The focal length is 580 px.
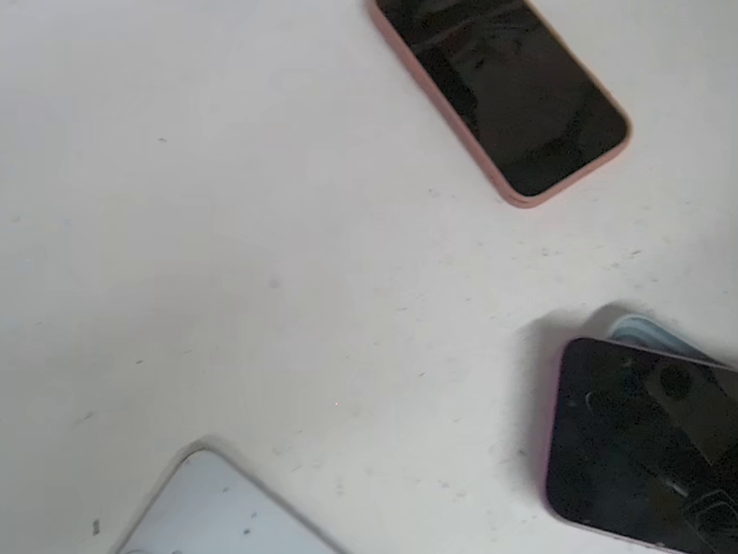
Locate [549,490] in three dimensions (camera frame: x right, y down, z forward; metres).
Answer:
(0.070, 0.079, 0.235)

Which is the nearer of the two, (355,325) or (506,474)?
(506,474)

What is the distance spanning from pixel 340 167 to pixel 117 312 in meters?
0.13

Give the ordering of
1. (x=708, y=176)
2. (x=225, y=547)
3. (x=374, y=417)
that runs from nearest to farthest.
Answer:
(x=225, y=547), (x=374, y=417), (x=708, y=176)

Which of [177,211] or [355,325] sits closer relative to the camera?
[355,325]

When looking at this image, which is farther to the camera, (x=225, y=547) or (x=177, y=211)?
(x=177, y=211)

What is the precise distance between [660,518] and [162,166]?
0.28 meters

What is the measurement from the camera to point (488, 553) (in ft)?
0.80

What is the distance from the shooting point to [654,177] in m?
0.30

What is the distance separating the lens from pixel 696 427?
9.56 inches

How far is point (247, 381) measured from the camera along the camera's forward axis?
0.27m

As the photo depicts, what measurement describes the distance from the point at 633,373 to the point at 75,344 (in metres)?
0.26

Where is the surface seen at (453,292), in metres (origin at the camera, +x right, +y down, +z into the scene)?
(0.039, 0.007, 0.279)

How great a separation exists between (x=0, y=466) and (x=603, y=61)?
356mm

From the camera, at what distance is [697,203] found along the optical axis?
291 mm

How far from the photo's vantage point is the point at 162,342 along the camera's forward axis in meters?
0.27

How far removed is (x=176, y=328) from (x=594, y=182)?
21.8 cm

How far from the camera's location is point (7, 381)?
270 millimetres

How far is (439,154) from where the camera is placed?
0.30m

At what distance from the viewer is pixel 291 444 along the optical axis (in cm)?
25.8

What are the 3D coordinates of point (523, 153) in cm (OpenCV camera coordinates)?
(7.6, -5.7, 29.1)

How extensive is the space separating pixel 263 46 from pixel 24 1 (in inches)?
6.16

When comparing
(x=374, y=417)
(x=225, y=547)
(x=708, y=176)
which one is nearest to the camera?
(x=225, y=547)
